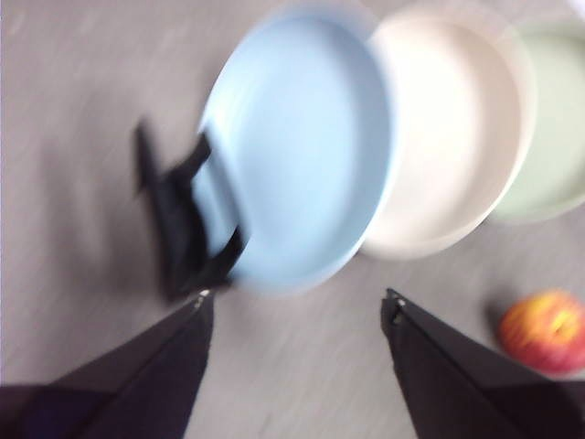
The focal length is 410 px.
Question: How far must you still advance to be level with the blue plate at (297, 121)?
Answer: Something like 22.7cm.

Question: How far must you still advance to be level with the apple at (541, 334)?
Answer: Something like 18.7cm.

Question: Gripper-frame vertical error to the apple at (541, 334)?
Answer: The gripper should go 14.6cm down.

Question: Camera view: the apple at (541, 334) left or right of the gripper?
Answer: Right, that's it.

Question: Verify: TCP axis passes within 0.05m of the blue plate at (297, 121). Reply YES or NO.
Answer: YES

